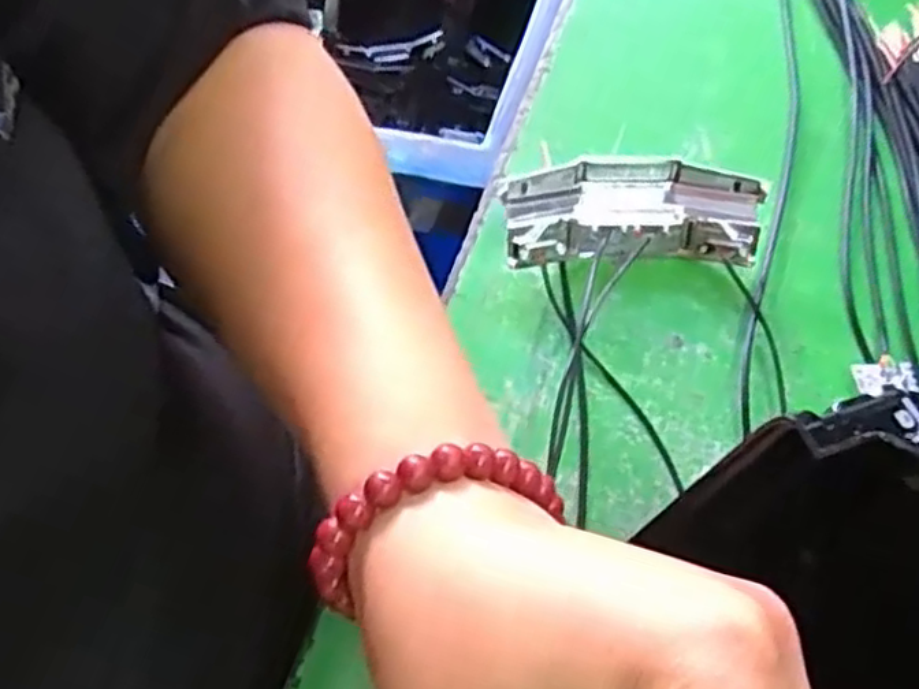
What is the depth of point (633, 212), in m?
0.322
